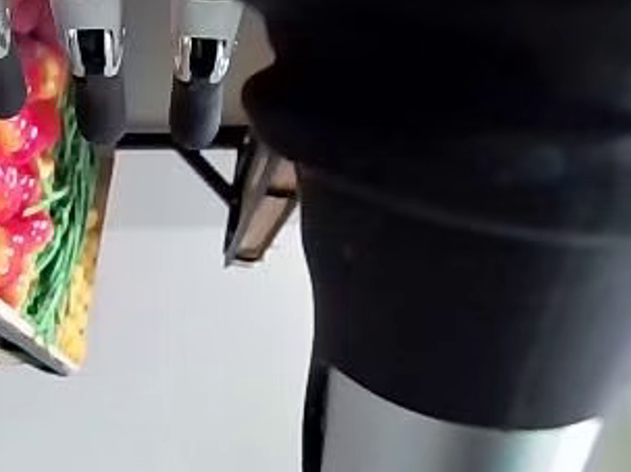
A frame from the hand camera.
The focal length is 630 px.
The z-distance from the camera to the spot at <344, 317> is 8.9 cm.
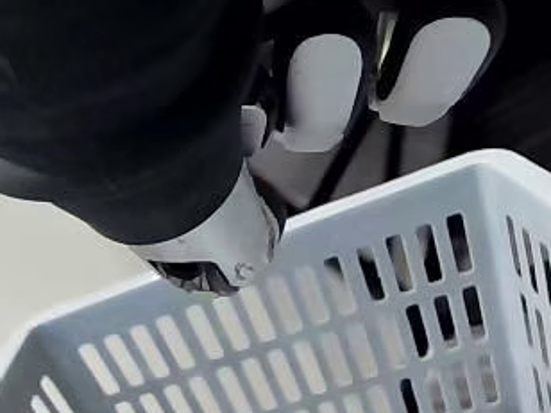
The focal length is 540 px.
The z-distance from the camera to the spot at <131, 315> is 29.5 cm.
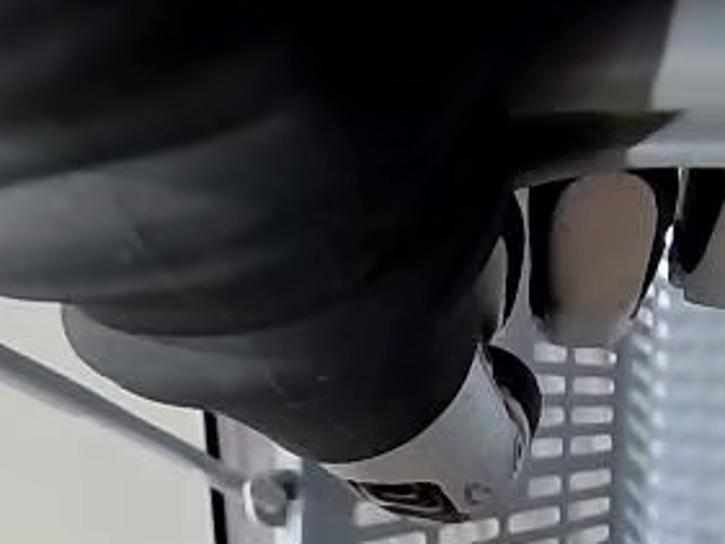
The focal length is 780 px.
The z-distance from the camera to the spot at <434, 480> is 9.5 cm.
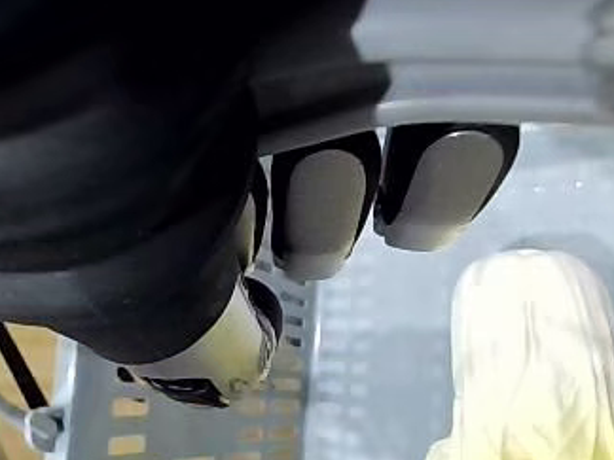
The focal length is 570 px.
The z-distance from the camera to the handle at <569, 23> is 6.7 cm.
